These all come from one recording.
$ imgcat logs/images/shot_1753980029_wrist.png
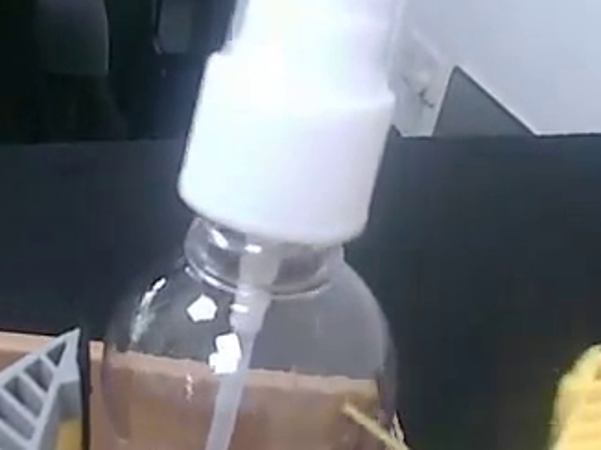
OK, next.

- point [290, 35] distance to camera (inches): 4
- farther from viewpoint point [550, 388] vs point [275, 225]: point [550, 388]
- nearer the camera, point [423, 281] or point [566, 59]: point [423, 281]
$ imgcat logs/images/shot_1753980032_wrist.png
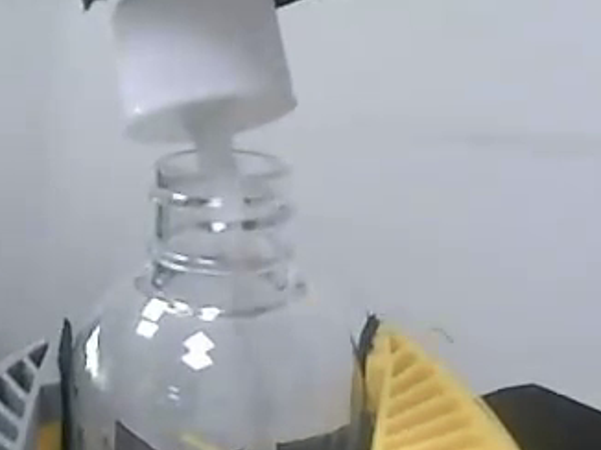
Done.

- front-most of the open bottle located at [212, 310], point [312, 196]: open bottle located at [212, 310]
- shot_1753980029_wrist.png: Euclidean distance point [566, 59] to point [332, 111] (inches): 46
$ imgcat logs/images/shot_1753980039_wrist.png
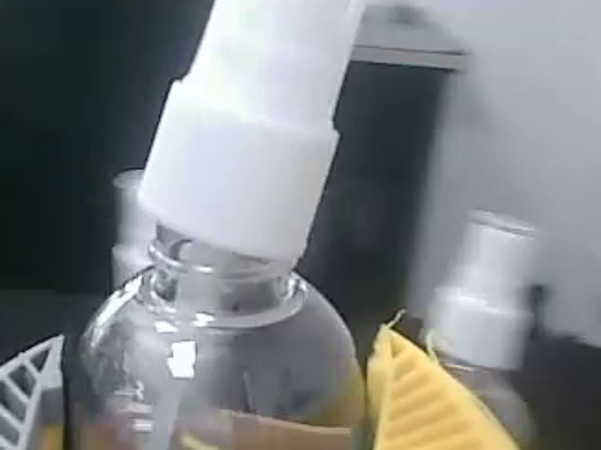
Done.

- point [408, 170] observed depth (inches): 69
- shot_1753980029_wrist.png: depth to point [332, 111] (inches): 4
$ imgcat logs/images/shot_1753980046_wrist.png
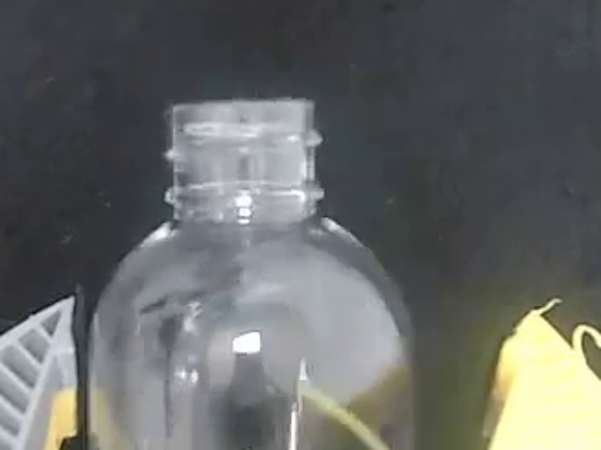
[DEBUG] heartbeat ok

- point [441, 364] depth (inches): 7
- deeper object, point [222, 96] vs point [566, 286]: point [566, 286]
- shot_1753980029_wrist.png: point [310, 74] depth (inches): 4
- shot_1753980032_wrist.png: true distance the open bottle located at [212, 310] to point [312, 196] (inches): 34
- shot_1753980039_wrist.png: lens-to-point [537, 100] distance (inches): 68
